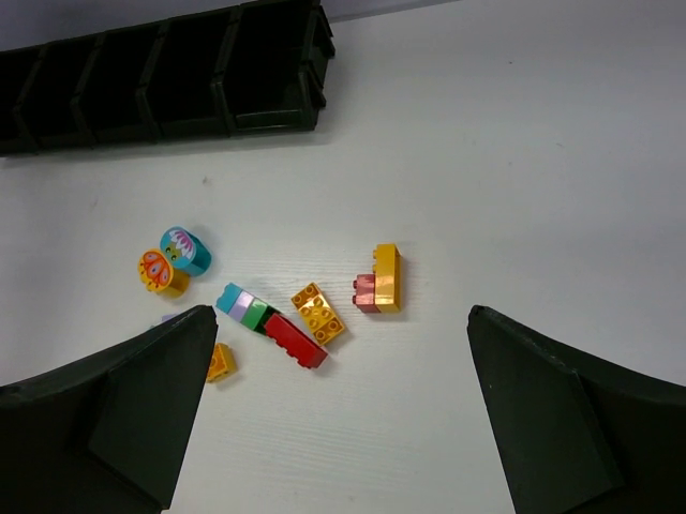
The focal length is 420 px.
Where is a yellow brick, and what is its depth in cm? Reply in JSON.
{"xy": [387, 268], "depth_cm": 41.3}
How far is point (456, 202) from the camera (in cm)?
45.1
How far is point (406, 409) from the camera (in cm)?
39.0
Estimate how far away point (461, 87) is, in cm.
50.3
